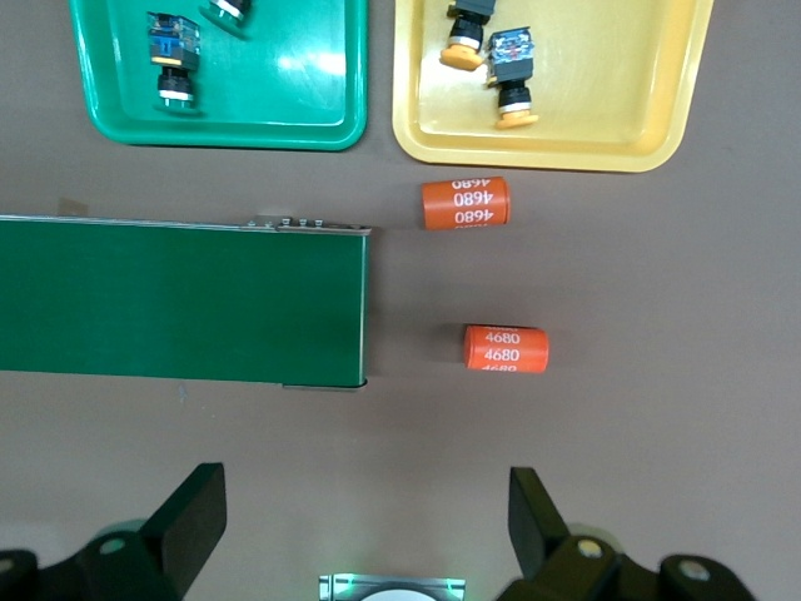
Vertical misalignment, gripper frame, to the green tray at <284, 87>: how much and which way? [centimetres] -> Up 22.7 cm.
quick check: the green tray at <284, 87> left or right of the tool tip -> Left.
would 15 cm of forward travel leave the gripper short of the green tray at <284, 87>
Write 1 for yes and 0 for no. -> 1
